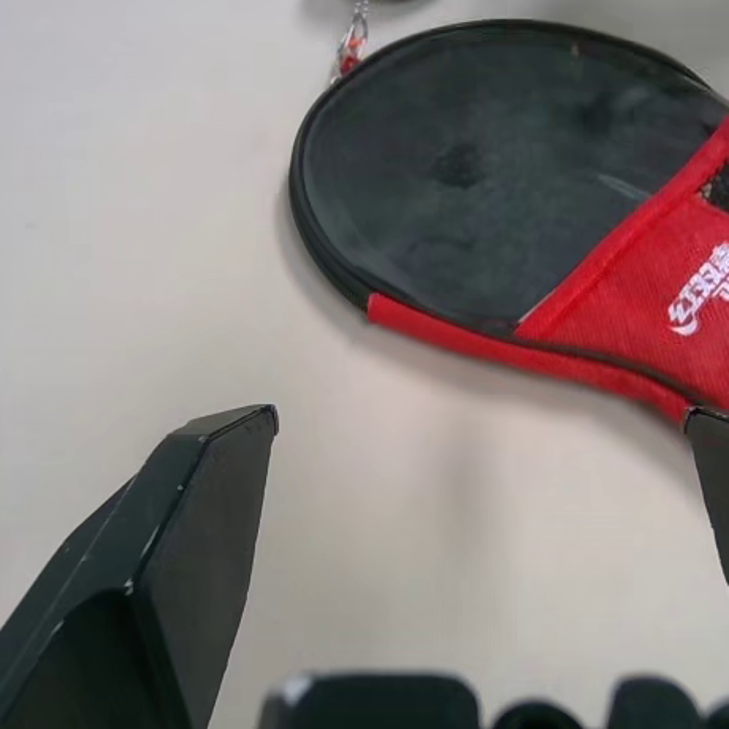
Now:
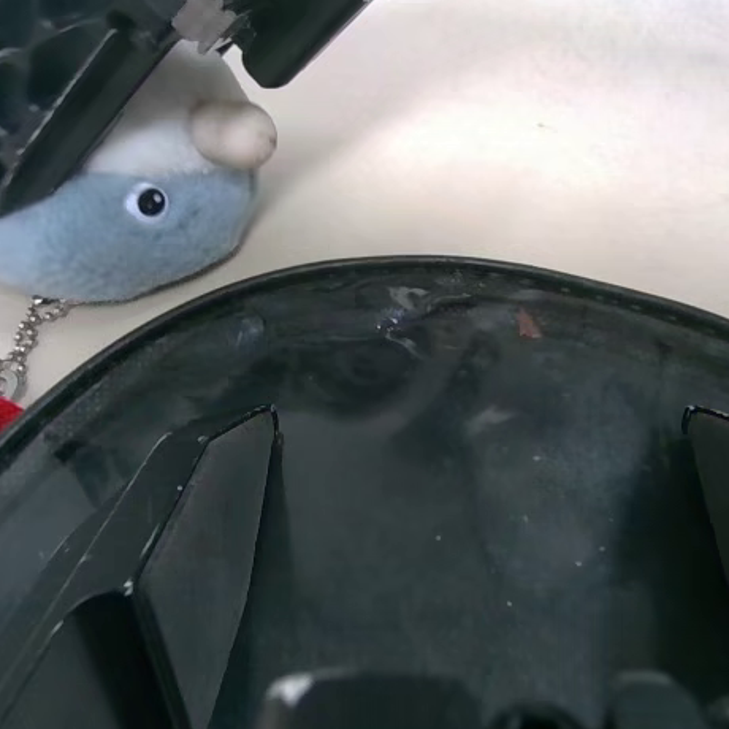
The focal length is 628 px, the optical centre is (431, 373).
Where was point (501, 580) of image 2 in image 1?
[538, 285]
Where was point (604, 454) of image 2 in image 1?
[565, 226]
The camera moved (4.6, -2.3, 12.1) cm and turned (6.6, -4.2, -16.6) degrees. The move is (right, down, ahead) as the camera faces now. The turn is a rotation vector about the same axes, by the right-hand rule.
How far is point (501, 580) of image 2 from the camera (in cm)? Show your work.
In image 1: (538, 285)
Lens distortion: small
With the camera's turn undone = (538, 285) rotated by (-6.6, 4.2, 16.6) degrees = (595, 397)
Disparity in y = 397 - 580 = -183 px
Pixels from centre = 397 - 373 = 24 px
Depth = (focal length * move down - pixels from centre * move ahead) / disparity = (628 * (-2.3) - 24 * 12.1) / (-183) = (-1444.4 - 290.4) / (-183) = -1734.8 / (-183) = 9.5 cm
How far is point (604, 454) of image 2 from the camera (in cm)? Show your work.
In image 1: (565, 226)
Lens distortion: small
With the camera's turn undone = (565, 226) rotated by (-6.6, 4.2, 16.6) degrees = (637, 348)
Disparity in y = 348 - 454 = -106 px
Pixels from centre = 348 - 373 = -25 px
Depth = (focal length * move down - pixels from centre * move ahead) / disparity = (628 * (-2.3) - (-25) * 12.1) / (-106) = (-1444.4 - (-302.5)) / (-106) = -1141.9 / (-106) = 10.8 cm
